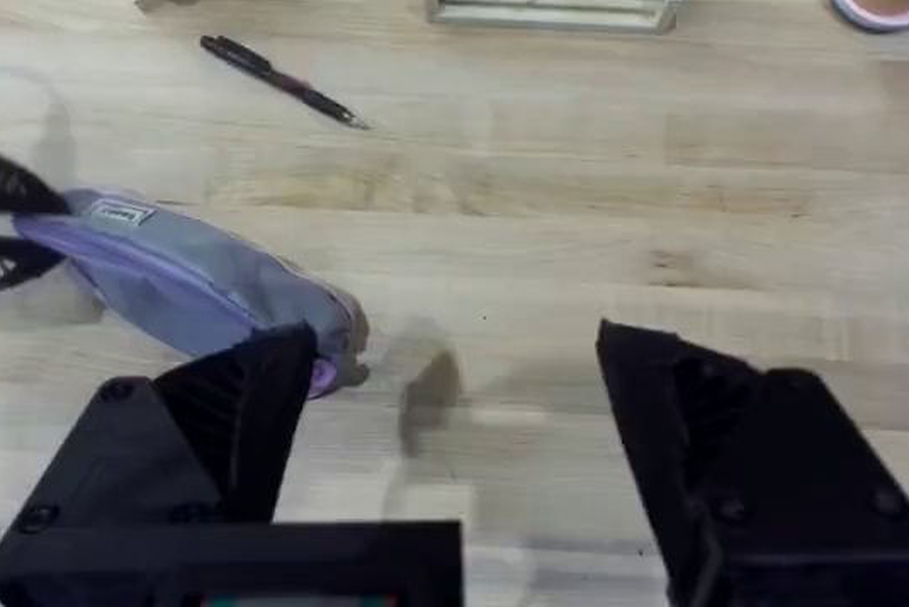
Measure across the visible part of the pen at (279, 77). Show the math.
True size ~ 14.4 cm
Edge pixels: (202, 37), (368, 124)
Size in the image = sqrt((368 - 202)**2 + (124 - 37)**2) = 187 px
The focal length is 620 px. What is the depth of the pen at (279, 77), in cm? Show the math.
Depth = focal length * true size / size in the image = 620 * 14.4 / 187 = 47.7 cm
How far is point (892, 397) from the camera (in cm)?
41.8
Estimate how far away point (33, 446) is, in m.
0.42
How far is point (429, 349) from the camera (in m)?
0.43
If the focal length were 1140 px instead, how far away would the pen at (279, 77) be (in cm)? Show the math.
Depth = focal length * true size / size in the image = 1140 * 14.4 / 187 = 87.8 cm
